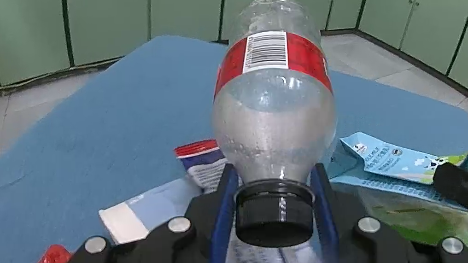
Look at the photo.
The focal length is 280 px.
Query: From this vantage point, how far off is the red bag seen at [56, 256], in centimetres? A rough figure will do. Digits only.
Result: 9
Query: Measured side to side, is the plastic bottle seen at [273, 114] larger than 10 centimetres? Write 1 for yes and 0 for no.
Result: 0
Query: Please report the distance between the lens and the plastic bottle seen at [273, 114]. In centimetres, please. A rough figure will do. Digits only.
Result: 11
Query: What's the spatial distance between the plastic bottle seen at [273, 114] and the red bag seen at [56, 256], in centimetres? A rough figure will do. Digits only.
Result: 13
